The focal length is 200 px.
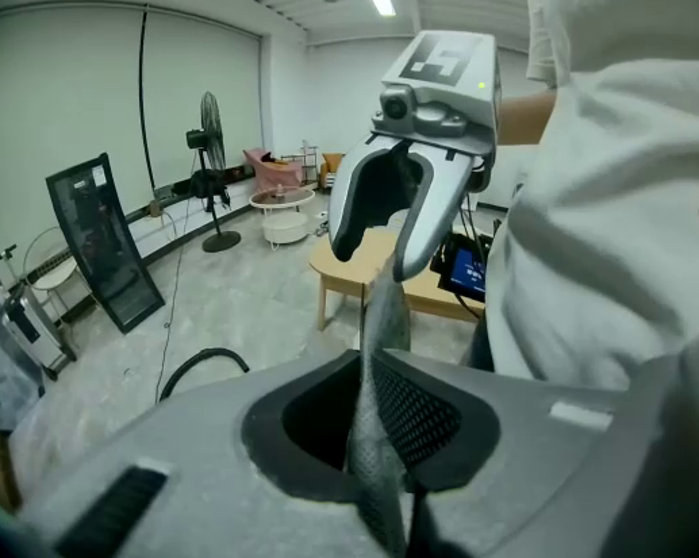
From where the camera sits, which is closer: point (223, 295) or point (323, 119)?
point (223, 295)

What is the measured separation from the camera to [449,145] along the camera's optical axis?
0.383 feet

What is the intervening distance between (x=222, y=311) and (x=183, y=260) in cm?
97.7

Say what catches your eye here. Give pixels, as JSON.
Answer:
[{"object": "dust bag", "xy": [381, 323]}]

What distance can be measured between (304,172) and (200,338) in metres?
3.39

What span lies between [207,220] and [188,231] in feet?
0.91

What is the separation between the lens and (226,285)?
1489 mm

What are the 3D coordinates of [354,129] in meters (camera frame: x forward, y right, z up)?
(2.958, 0.061, 2.591)

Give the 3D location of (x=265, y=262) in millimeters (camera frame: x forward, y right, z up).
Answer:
(1740, -741, 132)

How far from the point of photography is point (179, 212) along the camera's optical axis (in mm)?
1813

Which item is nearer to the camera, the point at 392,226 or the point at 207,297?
the point at 207,297

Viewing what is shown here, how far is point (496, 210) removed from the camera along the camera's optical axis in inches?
119.16

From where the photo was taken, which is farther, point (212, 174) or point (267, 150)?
point (267, 150)

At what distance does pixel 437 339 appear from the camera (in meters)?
1.14

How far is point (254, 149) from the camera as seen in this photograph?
2.38 metres

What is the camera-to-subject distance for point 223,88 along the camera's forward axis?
1.72 m

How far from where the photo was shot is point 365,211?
168 millimetres

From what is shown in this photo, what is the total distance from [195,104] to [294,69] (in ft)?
6.03
